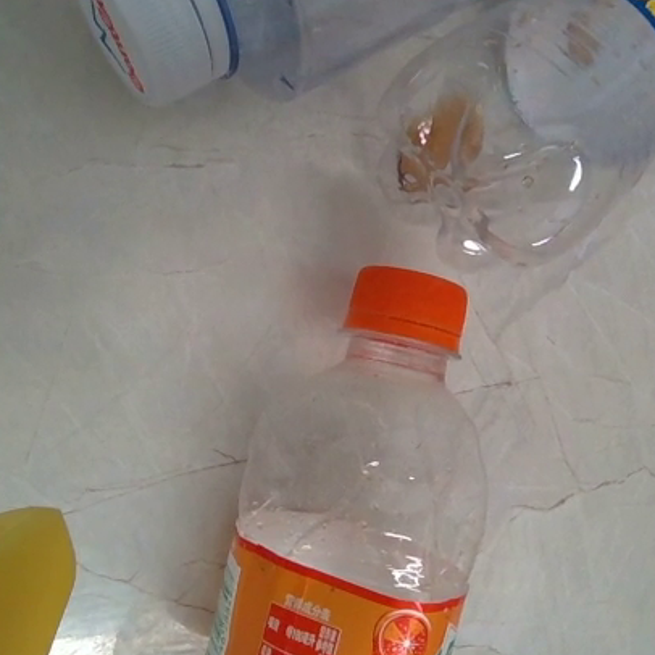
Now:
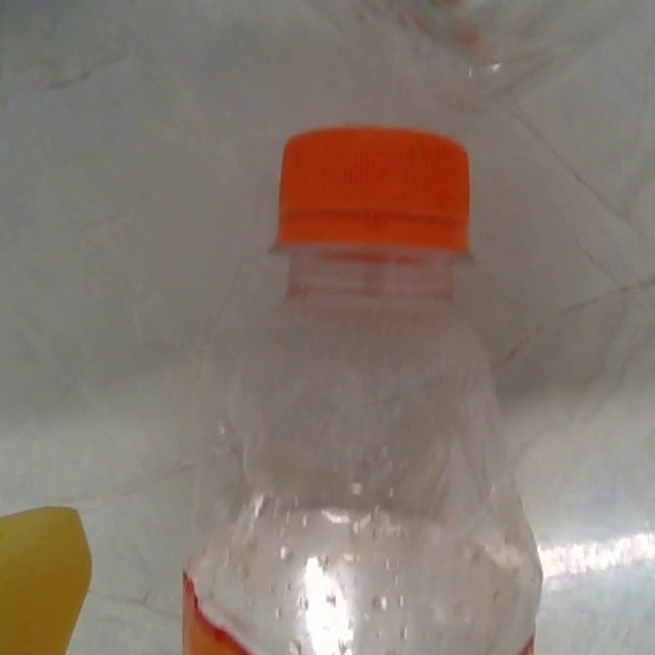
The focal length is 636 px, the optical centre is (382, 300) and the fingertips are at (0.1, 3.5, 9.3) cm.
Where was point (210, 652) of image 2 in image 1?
[301, 586]
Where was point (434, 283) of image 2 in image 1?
[432, 366]
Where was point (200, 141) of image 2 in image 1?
[266, 233]
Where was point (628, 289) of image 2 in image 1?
[489, 386]
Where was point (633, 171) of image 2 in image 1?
[503, 316]
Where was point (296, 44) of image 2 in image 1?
[343, 188]
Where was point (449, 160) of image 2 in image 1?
[458, 300]
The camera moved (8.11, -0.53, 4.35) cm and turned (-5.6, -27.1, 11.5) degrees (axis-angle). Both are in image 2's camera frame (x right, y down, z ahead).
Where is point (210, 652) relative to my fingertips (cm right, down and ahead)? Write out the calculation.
Same point in image 1: (301, 586)
Lens distortion: small
With the camera's turn undone = (301, 586) rotated by (5.6, 27.1, -11.5) degrees = (664, 511)
Parallax in x = 664 - 210 = 454 px
Pixels from centre = 664 - 382 = 282 px
Depth = (focal length × move right - pixels from centre × move ahead) / parallax = (636 × 8.11 - 282 × 4.35) / 454 = (5157.96 - 1226.7) / 454 = 3931.26 / 454 = 8.7 cm
Right of the camera = (x - centre x) × depth / focal length = (210 - 382) × 8.7 / 636 = -2.4 cm
Down from the camera = (y - centre y) × depth / focal length = (652 - 300) × 8.7 / 636 = 4.8 cm
From the fingertips = (right, down, depth) - fingertips = (-2.4, 4.8, 8.7) - (0.1, 3.5, 9.3) = (-2.5, 1.3, -0.6) cm
Between the fingers? maybe
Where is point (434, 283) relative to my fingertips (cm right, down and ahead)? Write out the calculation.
Same point in image 1: (432, 366)
Lens distortion: small
With the camera's turn undone = (432, 366) rotated by (5.6, 27.1, -11.5) degrees = (779, 261)
Parallax in x = 779 - 434 = 345 px
Pixels from centre = 779 - 382 = 397 px
Depth = (focal length × move right - pixels from centre × move ahead) / parallax = (636 × 8.11 - 397 × 4.35) / 345 = (5157.96 - 1726.95) / 345 = 3431.01 / 345 = 9.9 cm
Right of the camera = (x - centre x) × depth / focal length = (434 - 382) × 9.9 / 636 = 0.8 cm
Down from the camera = (y - centre y) × depth / focal length = (283 - 300) × 9.9 / 636 = -0.3 cm
From the fingertips = (right, down, depth) - fingertips = (0.8, -0.3, 9.9) - (0.1, 3.5, 9.3) = (0.7, -3.8, 0.6) cm
Between the fingers? no
